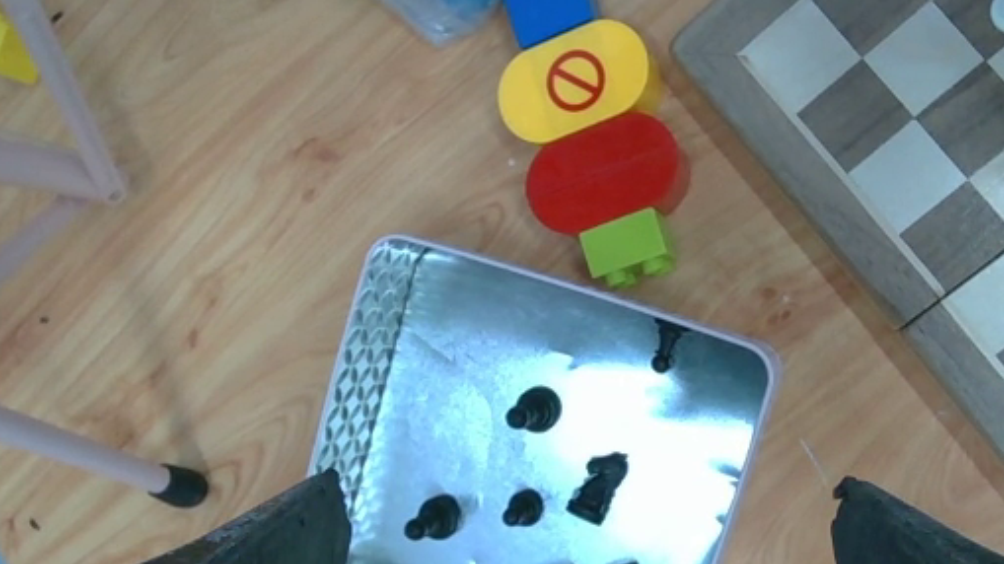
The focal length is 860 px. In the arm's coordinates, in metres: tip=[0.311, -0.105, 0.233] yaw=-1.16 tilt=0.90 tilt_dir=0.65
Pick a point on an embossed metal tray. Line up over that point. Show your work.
Embossed metal tray: at (373, 357)
Going straight down, the gripper lands at: (736, 423)
Error right in the picture ≈ -0.159 m
Error up in the picture ≈ 0.025 m
Picture right, in the arm's axes = (cos(yaw), sin(yaw)) = (cos(-1.16), sin(-1.16)) = (0.399, -0.917)
Picture up, in the arm's axes = (-sin(yaw), cos(yaw)) = (0.917, 0.399)
Move = error right * picture right + error up * picture up = -0.159 * (0.399, -0.917) + 0.025 * (0.917, 0.399) = (-0.041, 0.156) m
New position = tip + move = (0.311, -0.105) + (-0.041, 0.156) = (0.270, 0.051) m
Length of the move = sqrt((-0.041)^2 + 0.156^2) = 0.161 m
Lined up before the move (within 0.02 m)? 0.161 >= 0.02, so no
